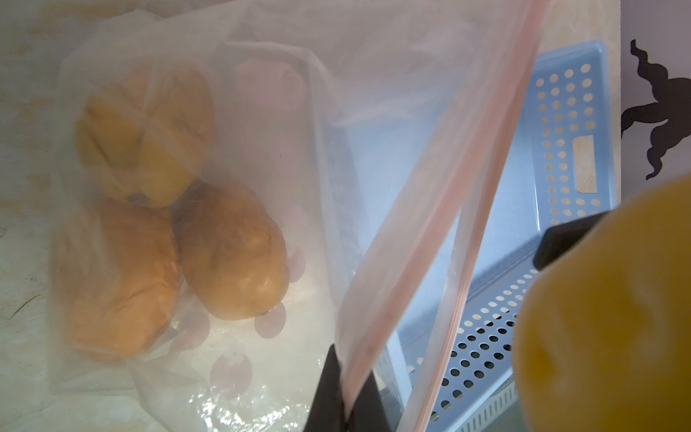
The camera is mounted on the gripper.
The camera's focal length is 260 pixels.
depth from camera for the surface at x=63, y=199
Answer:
Maybe 16.2 centimetres.
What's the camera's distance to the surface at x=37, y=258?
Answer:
Maybe 15.9 centimetres.
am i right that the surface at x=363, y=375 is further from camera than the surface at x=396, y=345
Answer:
No.
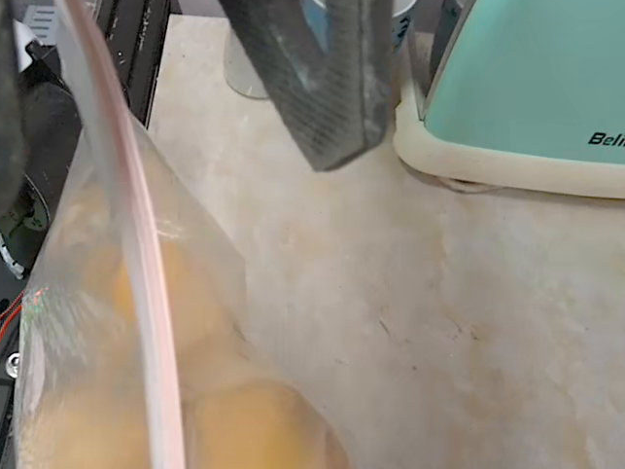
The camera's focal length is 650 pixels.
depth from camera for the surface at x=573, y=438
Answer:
Maybe 43.7 centimetres.
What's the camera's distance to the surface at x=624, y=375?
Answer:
Maybe 46.7 centimetres.
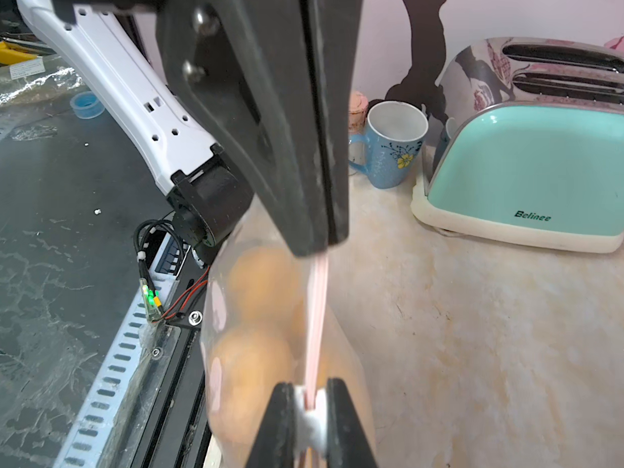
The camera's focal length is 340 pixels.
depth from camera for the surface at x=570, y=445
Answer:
Maybe 35.2 centimetres.
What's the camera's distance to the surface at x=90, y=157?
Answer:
Maybe 53.0 centimetres.
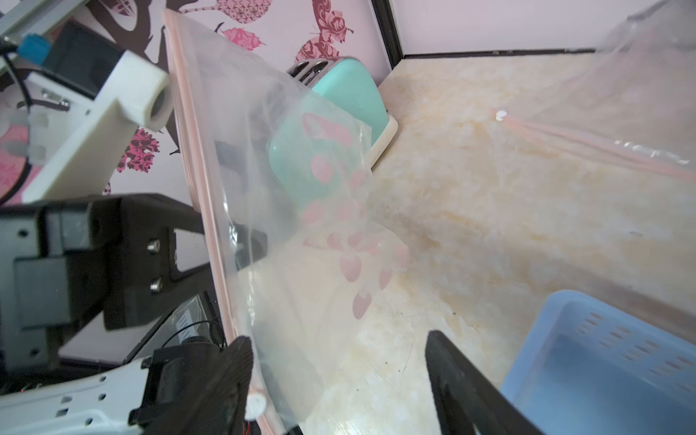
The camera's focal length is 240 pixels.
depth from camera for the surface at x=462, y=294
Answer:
Maybe 30.7 centimetres.
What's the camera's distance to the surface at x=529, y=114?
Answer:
Maybe 39.7 centimetres.
